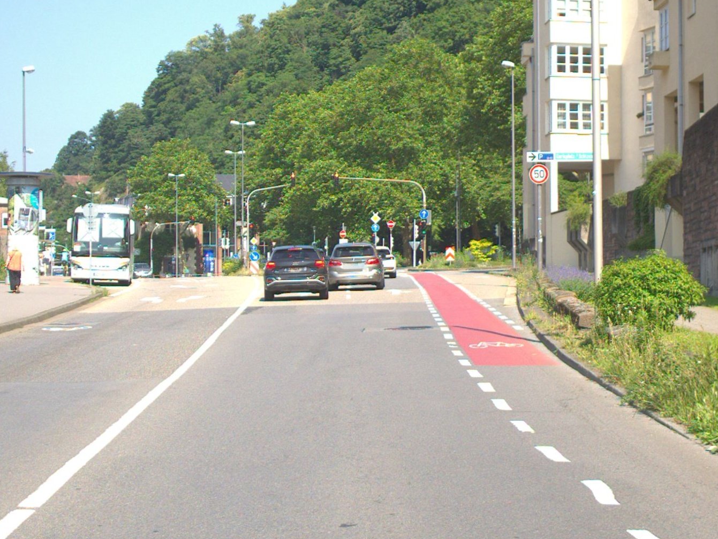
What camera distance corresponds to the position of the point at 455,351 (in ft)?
85.1

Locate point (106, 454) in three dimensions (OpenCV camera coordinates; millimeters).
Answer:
(-1869, 1363, 13579)

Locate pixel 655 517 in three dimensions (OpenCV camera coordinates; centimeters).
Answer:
(173, 143, 1072)

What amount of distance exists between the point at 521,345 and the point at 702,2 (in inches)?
1211

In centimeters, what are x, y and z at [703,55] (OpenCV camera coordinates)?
(1042, -641, 5570)

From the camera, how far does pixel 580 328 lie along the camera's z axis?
28.4m

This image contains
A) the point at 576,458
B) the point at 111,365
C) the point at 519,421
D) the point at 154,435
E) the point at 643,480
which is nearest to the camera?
the point at 643,480

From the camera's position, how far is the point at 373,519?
10.5 meters

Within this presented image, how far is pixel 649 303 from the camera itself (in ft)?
77.5

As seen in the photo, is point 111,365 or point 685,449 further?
point 111,365

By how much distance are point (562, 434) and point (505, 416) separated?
155 cm

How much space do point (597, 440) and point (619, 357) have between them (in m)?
6.25

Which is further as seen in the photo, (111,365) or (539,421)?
(111,365)

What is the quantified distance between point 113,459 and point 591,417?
17.5ft

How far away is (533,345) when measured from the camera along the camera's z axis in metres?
27.3

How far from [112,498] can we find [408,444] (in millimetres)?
3797

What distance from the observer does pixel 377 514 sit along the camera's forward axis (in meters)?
10.6

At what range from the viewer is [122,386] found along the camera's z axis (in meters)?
20.0

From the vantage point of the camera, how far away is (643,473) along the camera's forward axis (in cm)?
1291

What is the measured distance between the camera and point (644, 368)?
17803mm

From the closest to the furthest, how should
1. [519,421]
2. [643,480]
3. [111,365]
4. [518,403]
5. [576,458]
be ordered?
[643,480] → [576,458] → [519,421] → [518,403] → [111,365]

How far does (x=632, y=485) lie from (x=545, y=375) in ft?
30.7

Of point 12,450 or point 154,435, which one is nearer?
point 12,450
